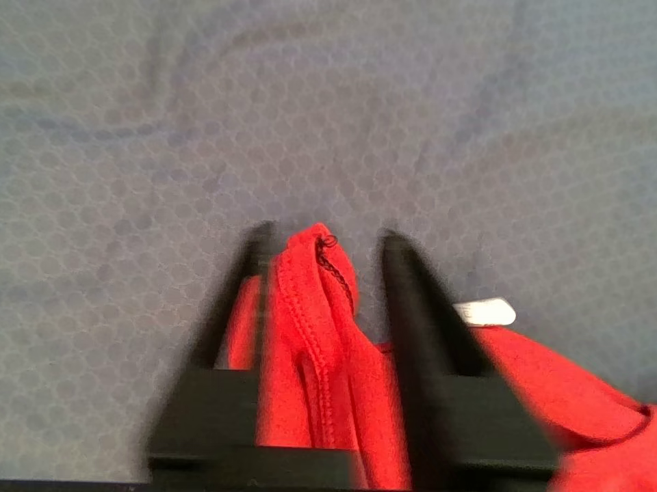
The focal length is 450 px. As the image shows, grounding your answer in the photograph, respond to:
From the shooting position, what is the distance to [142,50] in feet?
0.57

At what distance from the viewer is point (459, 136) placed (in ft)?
0.66

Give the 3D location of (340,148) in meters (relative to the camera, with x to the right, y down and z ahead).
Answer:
(0.004, -0.041, 0.190)

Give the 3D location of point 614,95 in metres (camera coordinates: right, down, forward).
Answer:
(0.134, -0.071, 0.221)

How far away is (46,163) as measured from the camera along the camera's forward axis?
0.531 feet

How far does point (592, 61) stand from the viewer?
219 mm

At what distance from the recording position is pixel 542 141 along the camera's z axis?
0.21 m

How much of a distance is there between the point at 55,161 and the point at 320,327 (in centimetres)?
12.0

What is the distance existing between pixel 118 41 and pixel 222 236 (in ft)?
0.29

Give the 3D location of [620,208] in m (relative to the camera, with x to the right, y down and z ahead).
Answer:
(0.137, -0.018, 0.221)

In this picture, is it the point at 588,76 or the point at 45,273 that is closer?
the point at 45,273

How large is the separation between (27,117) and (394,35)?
6.08 inches

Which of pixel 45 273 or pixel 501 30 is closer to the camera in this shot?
pixel 45 273

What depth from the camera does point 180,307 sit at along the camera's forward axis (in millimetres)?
172

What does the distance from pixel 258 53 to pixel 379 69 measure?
0.172 feet

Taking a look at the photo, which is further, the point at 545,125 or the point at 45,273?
the point at 545,125

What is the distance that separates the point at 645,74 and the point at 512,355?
155 millimetres

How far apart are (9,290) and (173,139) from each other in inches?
3.35

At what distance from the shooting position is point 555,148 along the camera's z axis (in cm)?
21.3

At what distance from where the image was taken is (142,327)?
0.17 metres

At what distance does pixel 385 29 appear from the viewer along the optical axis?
19.6 centimetres
